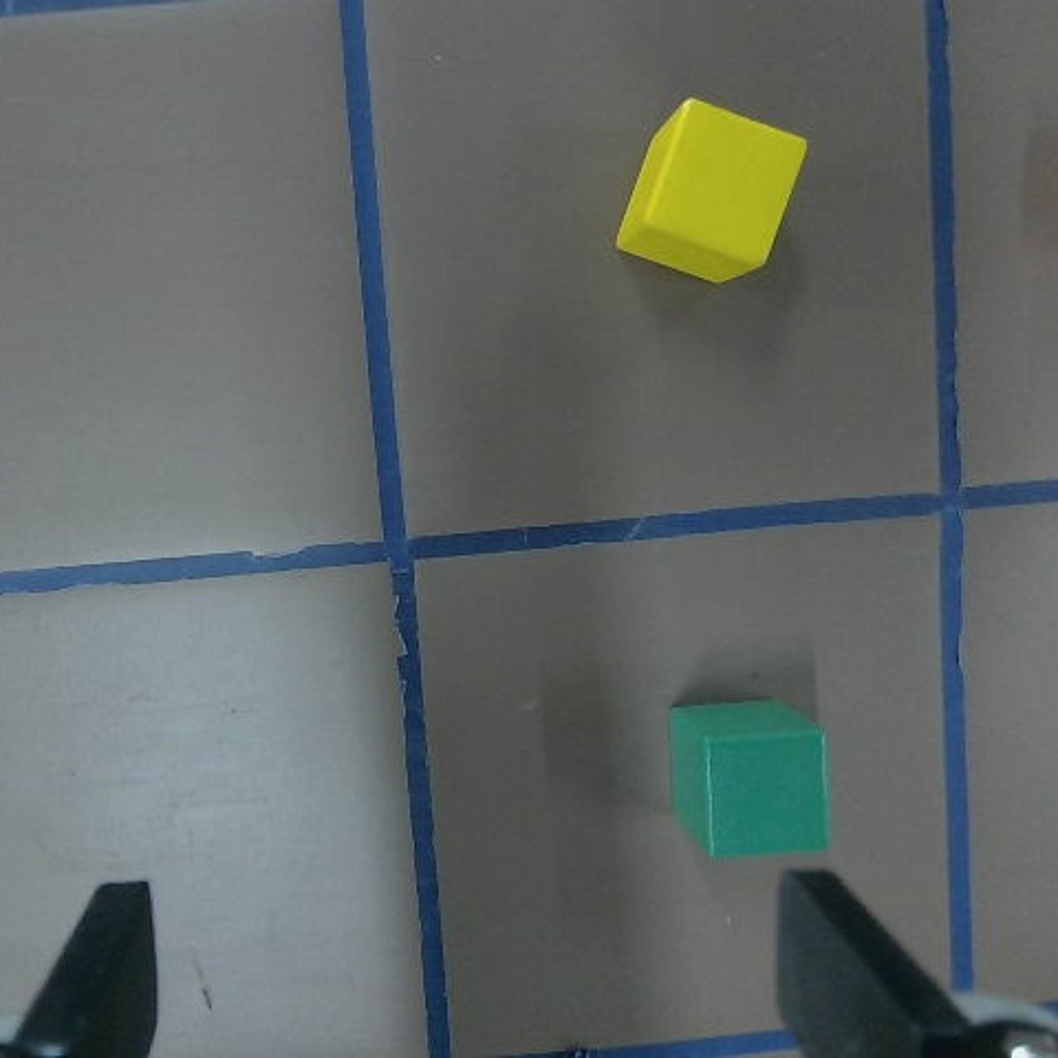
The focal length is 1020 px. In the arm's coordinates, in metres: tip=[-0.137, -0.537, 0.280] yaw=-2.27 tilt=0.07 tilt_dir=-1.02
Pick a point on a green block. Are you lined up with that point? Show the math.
Green block: pixel (748, 759)
Spot straight below the gripper: (398, 635)
Gap right in the image ≈ 0.135 m
Gap up in the image ≈ -0.046 m
Image right, in the arm's axes = (cos(yaw), sin(yaw)) = (cos(-2.27), sin(-2.27)) = (-0.644, -0.765)
Image up, in the arm's axes = (-sin(yaw), cos(yaw)) = (0.765, -0.644)
Move = gap right × image right + gap up × image up = 0.135 × (-0.644, -0.765) + (-0.046) × (0.765, -0.644) = (-0.122, -0.074) m
Target = tip + move = (-0.137, -0.537) + (-0.122, -0.074) = (-0.259, -0.611) m
Length of the move = √((-0.122)² + (-0.074)²) = 0.143 m
Lined up (within 0.02 m)? 0.143 ≥ 0.02, so no
